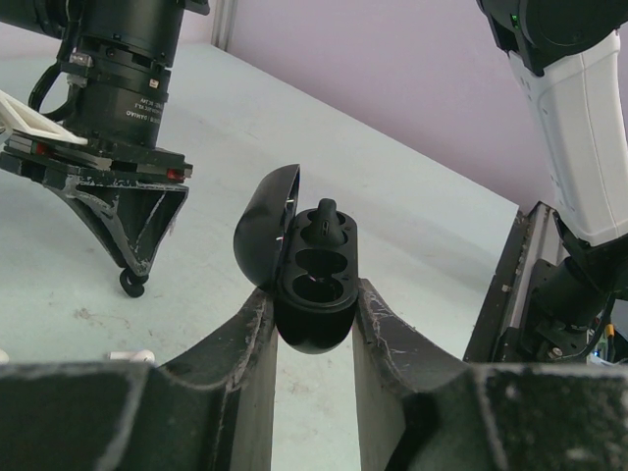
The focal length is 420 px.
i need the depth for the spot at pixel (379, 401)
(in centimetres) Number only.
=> 7.4
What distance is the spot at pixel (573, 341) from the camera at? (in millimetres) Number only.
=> 435
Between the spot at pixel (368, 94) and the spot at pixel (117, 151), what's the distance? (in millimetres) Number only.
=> 636
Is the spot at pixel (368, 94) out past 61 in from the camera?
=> no
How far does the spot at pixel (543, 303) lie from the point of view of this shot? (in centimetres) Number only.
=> 46.2
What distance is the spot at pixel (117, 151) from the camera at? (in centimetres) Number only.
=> 25.2
